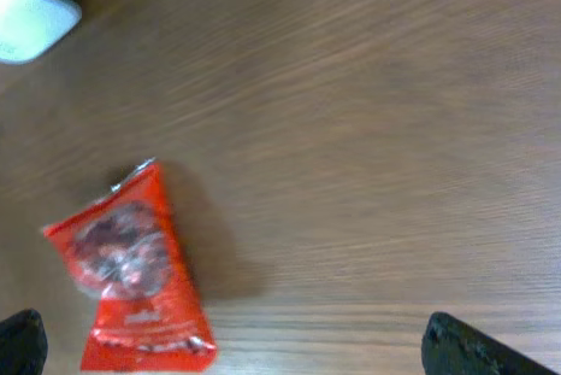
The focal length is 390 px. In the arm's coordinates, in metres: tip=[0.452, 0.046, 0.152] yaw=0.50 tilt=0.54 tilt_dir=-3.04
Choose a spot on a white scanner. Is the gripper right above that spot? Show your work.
White scanner: pixel (4, 13)
Spot straight below the gripper: (363, 195)
Offset right in the picture ≈ -0.242 m
Offset up in the picture ≈ 0.113 m
Picture right, in the arm's axes = (cos(yaw), sin(yaw)) = (cos(0.50), sin(0.50)) = (0.878, 0.479)
Picture up, in the arm's axes = (-sin(yaw), cos(yaw)) = (-0.479, 0.878)
Move = offset right · picture right + offset up · picture up = -0.242 · (0.878, 0.479) + 0.113 · (-0.479, 0.878) = (-0.267, -0.017) m
Goal = tip + move = (0.452, 0.046) + (-0.267, -0.017) = (0.185, 0.029) m
Length of the move = √((-0.267)² + (-0.017)²) = 0.268 m
Lined up (within 0.02 m)? 0.268 ≥ 0.02, so no
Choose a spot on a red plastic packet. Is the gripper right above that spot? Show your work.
Red plastic packet: pixel (117, 244)
Spot straight below the gripper: (363, 195)
Offset right in the picture ≈ -0.165 m
Offset up in the picture ≈ -0.050 m
Picture right, in the arm's axes = (cos(yaw), sin(yaw)) = (cos(0.50), sin(0.50)) = (0.878, 0.479)
Picture up, in the arm's axes = (-sin(yaw), cos(yaw)) = (-0.479, 0.878)
Move = offset right · picture right + offset up · picture up = -0.165 · (0.878, 0.479) + (-0.050) · (-0.479, 0.878) = (-0.121, -0.123) m
Goal = tip + move = (0.452, 0.046) + (-0.121, -0.123) = (0.331, -0.077) m
Length of the move = √((-0.121)² + (-0.123)²) = 0.173 m
Lined up (within 0.02 m)? 0.173 ≥ 0.02, so no
